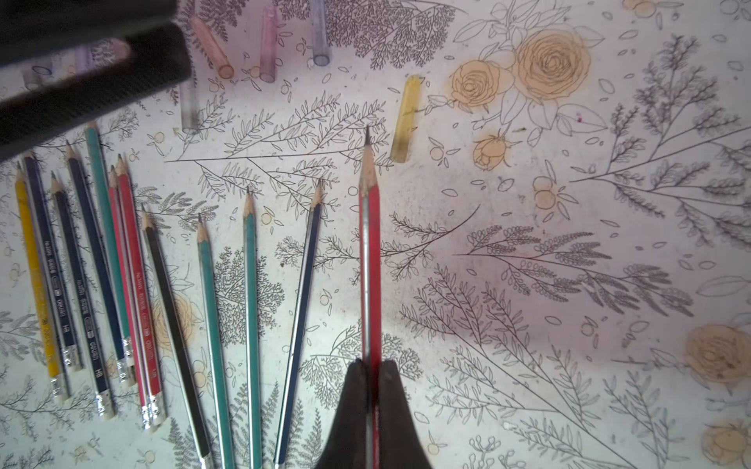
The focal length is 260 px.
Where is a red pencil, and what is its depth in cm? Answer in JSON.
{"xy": [157, 409], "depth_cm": 18.2}
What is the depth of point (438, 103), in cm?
16.2
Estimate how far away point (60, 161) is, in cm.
21.6
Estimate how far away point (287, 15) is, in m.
0.184
